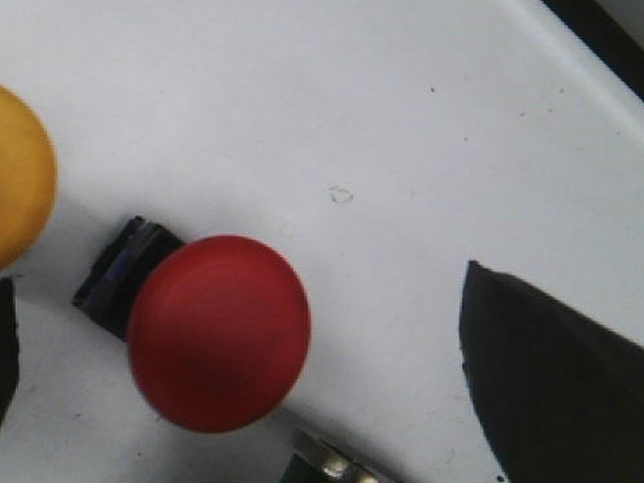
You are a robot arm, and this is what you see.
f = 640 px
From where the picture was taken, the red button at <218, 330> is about 5 inches away.
